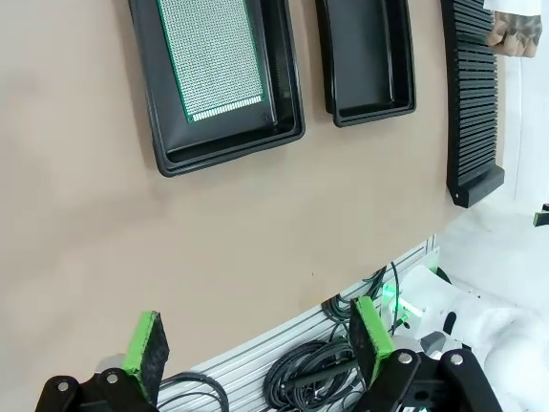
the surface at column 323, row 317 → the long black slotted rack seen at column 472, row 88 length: 516 mm.
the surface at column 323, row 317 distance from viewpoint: 675 mm.
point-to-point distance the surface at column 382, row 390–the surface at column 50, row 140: 261 mm.
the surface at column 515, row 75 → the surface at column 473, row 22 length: 1199 mm.
